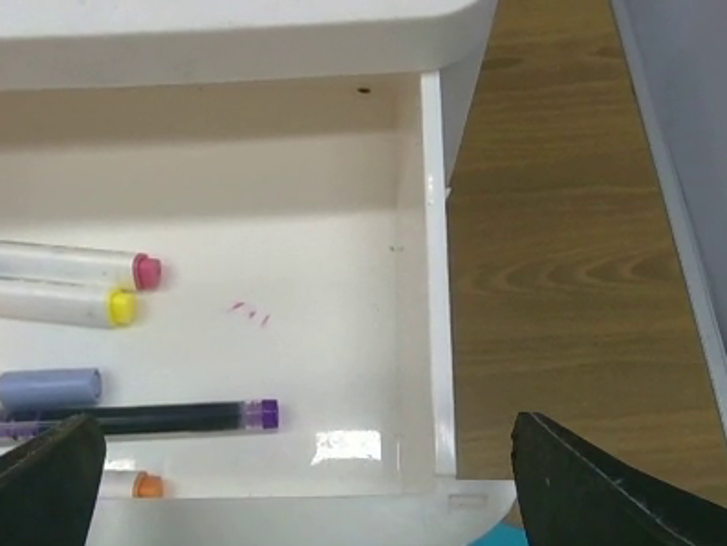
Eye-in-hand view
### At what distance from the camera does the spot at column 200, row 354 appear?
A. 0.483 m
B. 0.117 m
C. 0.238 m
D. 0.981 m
C. 0.238 m

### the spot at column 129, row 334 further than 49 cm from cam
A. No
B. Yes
A. No

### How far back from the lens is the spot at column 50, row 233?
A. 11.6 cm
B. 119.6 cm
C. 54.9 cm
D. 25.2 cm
D. 25.2 cm

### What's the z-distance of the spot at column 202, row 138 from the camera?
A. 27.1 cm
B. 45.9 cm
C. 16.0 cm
A. 27.1 cm

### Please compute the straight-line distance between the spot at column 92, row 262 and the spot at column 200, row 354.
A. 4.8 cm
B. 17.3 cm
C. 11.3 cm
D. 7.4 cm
A. 4.8 cm

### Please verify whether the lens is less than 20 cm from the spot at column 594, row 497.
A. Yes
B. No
A. Yes

